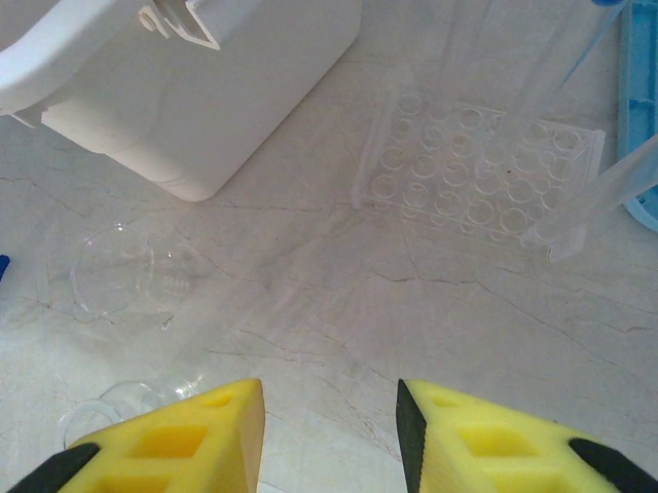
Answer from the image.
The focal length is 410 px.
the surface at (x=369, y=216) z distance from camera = 271 mm
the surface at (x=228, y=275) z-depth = 272 mm
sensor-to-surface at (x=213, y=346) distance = 262 mm
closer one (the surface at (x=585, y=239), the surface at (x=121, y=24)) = the surface at (x=121, y=24)
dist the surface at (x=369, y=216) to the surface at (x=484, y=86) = 126 mm
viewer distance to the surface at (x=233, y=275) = 271 mm
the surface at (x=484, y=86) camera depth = 284 mm
